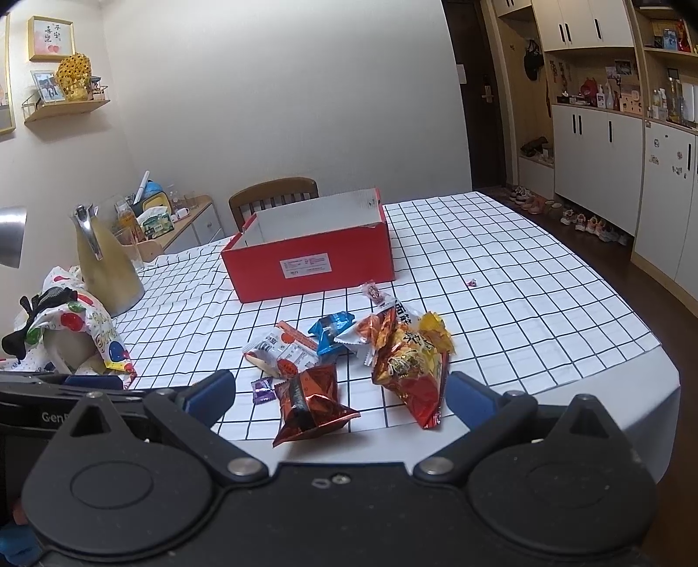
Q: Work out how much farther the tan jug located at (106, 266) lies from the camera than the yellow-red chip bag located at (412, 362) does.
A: I'd say 12.8 inches.
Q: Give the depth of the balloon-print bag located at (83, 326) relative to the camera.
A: Around 16.9 inches.
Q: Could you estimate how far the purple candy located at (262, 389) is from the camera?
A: The camera is 14.5 inches from the purple candy located at (262, 389).
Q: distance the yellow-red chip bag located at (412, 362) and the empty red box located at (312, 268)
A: Roughly 11.3 inches in a straight line.
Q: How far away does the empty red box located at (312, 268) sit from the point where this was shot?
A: That's 20.7 inches.
